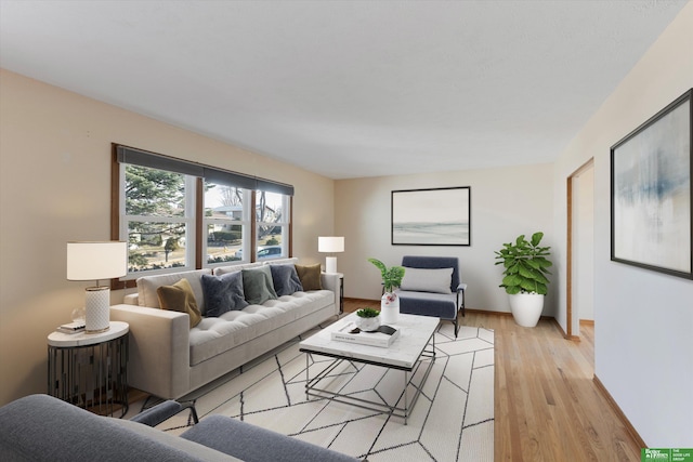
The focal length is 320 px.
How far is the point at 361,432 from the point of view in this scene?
84.0 inches

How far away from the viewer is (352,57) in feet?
6.54

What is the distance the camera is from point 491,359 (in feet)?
10.9

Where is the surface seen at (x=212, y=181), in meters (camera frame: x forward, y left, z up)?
(3.75, 1.56, 0.58)

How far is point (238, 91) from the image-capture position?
8.14ft

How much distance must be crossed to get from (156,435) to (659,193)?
256cm

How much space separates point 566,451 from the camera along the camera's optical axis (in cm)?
193

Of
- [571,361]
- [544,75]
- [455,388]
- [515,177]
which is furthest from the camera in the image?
[515,177]

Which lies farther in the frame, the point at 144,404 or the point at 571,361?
the point at 571,361

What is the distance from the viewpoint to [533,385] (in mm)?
2754

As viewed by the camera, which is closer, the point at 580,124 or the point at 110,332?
the point at 110,332

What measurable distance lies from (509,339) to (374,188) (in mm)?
3341

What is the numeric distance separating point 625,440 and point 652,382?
49 cm

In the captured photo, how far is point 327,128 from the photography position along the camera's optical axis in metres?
3.31

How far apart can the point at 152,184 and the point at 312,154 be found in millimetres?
1958

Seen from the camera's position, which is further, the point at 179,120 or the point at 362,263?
the point at 362,263

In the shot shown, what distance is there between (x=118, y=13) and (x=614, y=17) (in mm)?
2503

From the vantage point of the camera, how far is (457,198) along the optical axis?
538 centimetres

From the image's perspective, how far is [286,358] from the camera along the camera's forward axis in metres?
3.34

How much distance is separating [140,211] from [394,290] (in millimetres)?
3488

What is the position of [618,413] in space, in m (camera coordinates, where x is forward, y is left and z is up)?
(2.28, -1.93, -1.30)

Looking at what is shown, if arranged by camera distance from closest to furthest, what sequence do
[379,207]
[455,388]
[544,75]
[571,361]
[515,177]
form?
[544,75], [455,388], [571,361], [515,177], [379,207]

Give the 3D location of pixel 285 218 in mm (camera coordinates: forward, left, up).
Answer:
(5156, 982, 209)
